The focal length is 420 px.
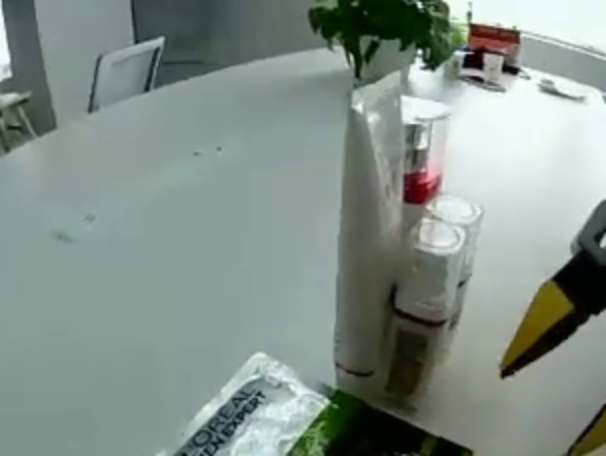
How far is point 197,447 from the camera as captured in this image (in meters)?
0.22

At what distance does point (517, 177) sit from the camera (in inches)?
21.35

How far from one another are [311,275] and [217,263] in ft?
0.29

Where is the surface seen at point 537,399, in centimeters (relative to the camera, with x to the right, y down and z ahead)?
(15.9, 10.9, 23.5)

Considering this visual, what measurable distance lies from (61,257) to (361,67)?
84.2 centimetres

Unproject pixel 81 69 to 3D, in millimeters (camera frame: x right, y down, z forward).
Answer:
(-1470, -1130, 2418)

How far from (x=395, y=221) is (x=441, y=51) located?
98.4 centimetres

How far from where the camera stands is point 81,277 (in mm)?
376

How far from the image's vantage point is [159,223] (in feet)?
1.49

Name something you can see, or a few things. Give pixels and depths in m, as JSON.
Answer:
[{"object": "round white table", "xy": [33, 329], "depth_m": 0.315}]

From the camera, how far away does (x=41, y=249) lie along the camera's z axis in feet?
1.42

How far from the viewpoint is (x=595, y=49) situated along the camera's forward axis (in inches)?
71.16

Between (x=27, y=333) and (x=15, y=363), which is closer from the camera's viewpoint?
(x=15, y=363)

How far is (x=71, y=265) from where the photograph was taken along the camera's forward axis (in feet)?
1.30

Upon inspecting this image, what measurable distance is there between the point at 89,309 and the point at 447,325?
296mm

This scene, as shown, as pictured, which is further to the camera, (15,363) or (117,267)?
(117,267)

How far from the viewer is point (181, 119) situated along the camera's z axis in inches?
32.42

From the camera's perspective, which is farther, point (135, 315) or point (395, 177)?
point (135, 315)
